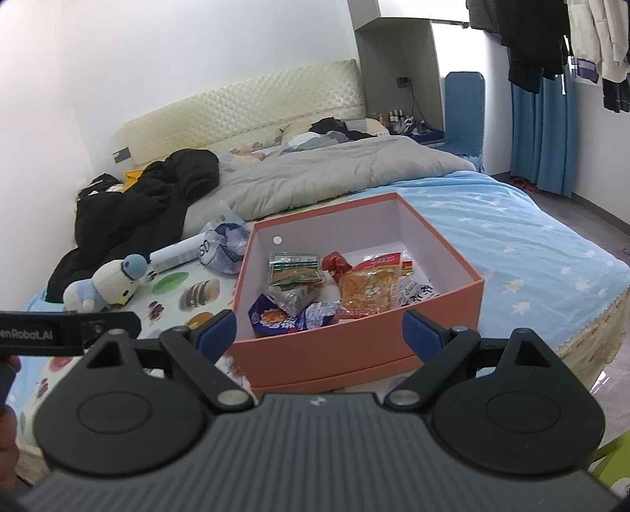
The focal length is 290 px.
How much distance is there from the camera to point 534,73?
896 mm

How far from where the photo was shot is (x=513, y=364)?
0.201 feet

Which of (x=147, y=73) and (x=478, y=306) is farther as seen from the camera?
(x=147, y=73)

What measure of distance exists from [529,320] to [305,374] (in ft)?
1.101

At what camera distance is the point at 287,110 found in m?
1.886

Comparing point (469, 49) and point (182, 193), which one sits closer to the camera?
point (182, 193)

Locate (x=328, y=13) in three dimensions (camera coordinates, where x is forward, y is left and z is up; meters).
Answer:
(1.648, -0.057, 1.693)

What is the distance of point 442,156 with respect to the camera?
902mm

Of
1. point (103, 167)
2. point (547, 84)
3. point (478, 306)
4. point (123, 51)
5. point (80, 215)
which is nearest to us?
point (478, 306)

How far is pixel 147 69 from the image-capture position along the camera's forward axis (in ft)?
5.251

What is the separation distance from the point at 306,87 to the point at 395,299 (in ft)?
6.156

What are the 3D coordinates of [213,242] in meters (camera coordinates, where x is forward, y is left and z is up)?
(0.633, 0.243, 0.006)

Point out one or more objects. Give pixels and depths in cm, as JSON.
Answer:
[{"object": "green packet", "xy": [293, 268], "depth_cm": 54.2}, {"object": "open salmon-pink box", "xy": [354, 351], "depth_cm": 30.3}, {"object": "orange-red packet", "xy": [370, 290], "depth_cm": 41.0}, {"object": "plush penguin", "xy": [104, 286], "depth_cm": 55.0}]

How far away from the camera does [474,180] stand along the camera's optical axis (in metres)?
0.808

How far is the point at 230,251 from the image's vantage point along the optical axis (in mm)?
609

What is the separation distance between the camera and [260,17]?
5.246ft

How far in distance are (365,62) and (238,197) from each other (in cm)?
163.2

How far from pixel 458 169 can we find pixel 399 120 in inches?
53.14
